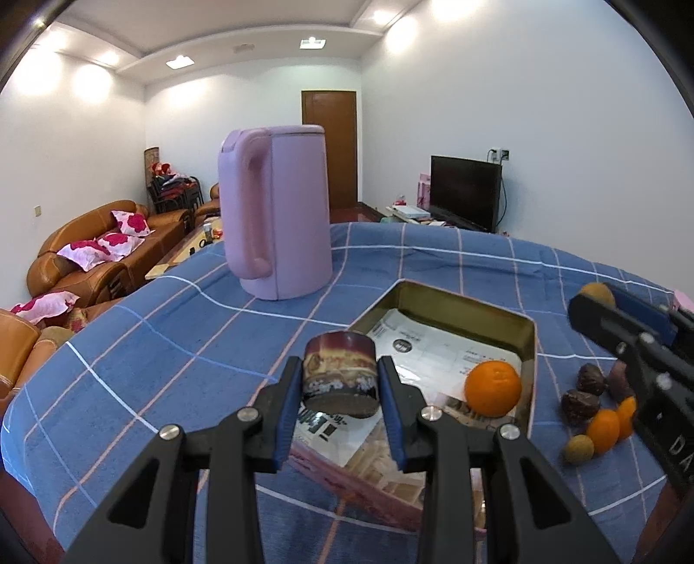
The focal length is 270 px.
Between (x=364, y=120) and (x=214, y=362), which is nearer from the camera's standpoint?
(x=214, y=362)

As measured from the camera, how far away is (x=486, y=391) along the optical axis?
159 mm

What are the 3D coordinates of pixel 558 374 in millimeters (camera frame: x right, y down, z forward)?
(223, 79, 193)

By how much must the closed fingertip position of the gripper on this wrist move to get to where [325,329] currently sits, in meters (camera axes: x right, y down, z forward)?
(-0.015, -0.001, 0.147)

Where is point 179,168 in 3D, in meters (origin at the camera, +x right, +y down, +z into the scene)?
(-2.516, -2.006, 3.265)

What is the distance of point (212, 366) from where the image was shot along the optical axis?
22.7cm

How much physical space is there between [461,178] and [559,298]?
1.598 meters

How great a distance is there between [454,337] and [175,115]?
4.714 m

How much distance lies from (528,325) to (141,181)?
4.611 metres

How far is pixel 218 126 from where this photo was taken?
10.311 ft

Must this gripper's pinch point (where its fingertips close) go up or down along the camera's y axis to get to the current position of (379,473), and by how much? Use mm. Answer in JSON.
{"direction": "down", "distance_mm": 78}

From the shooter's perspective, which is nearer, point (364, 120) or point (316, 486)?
point (316, 486)

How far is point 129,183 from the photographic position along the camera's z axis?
8.652 ft

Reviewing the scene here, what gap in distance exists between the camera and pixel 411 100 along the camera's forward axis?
2146mm

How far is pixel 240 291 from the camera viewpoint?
0.349 m

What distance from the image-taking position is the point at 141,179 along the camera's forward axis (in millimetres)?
2949

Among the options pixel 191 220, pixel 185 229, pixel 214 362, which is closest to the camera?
pixel 214 362

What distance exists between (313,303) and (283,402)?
0.801ft

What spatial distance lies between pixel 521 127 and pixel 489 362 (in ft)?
5.542

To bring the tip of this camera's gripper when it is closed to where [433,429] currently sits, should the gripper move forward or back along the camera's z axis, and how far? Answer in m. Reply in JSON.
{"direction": "back", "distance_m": 0.061}

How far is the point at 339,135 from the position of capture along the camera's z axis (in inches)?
144.92

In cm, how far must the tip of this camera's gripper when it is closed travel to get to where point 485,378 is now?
11.4

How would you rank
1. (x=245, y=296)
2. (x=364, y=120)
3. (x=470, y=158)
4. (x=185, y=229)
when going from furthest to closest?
(x=364, y=120) → (x=185, y=229) → (x=470, y=158) → (x=245, y=296)

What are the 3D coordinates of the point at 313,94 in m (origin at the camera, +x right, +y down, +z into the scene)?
(-0.400, -3.160, 3.253)

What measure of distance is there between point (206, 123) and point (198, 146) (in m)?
0.401

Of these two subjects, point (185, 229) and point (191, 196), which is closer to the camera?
point (185, 229)

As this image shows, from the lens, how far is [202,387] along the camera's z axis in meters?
0.203
